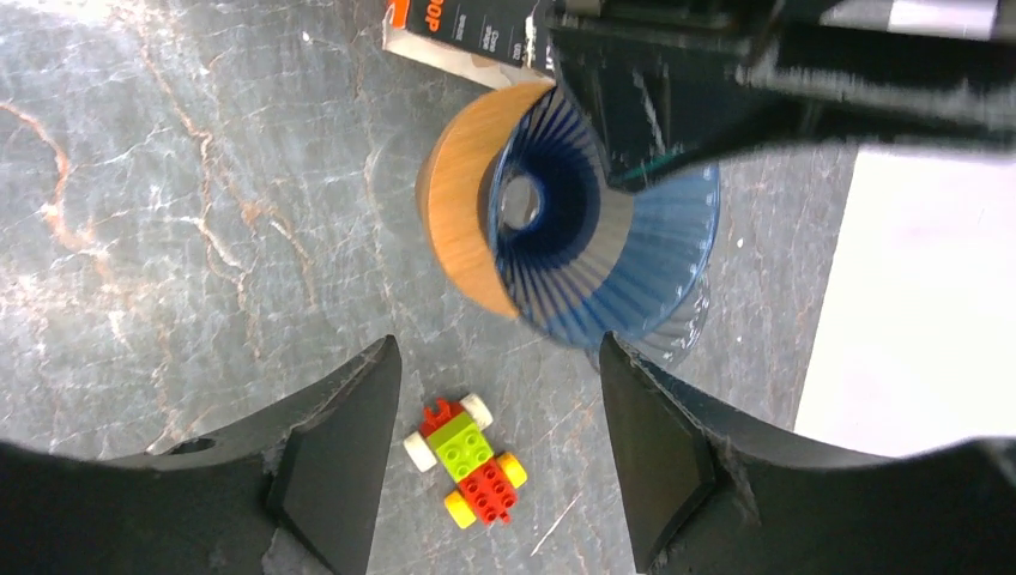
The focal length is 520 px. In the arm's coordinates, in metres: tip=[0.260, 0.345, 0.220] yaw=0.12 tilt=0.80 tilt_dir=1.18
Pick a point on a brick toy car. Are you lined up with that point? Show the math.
Brick toy car: pixel (449, 440)
Spot straight below the gripper: (355, 253)
Error right in the picture ≈ 0.045 m
Error up in the picture ≈ -0.121 m
Picture right, in the arm's axes = (cos(yaw), sin(yaw)) = (cos(0.12), sin(0.12)) = (0.993, 0.120)
Picture up, in the arm's axes = (-sin(yaw), cos(yaw)) = (-0.120, 0.993)
Move = error right × picture right + error up × picture up = 0.045 × (0.993, 0.120) + (-0.121) × (-0.120, 0.993) = (0.059, -0.115) m
Target = tip + move = (0.260, 0.345) + (0.059, -0.115) = (0.319, 0.230) m
Length of the move = √(0.059² + (-0.115)²) = 0.129 m
Lined up (within 0.02 m)? 0.129 ≥ 0.02, so no
